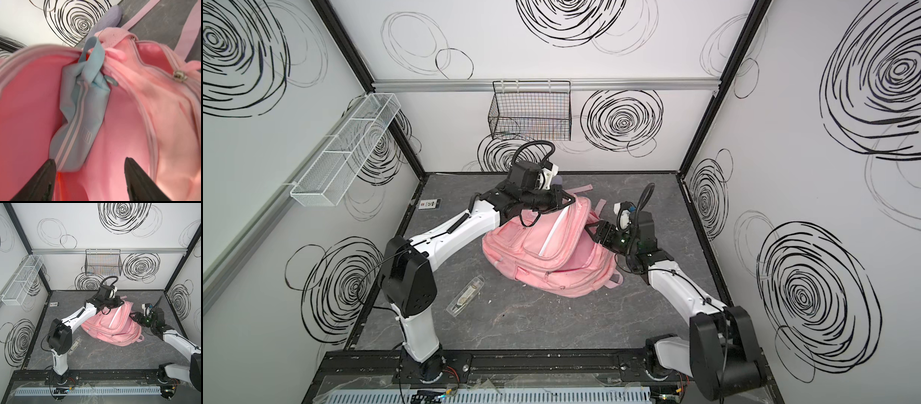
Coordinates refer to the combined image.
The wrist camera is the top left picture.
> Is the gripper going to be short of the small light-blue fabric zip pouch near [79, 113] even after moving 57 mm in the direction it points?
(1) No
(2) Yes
(2) Yes
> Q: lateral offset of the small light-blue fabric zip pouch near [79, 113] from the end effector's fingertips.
Left by 12 mm
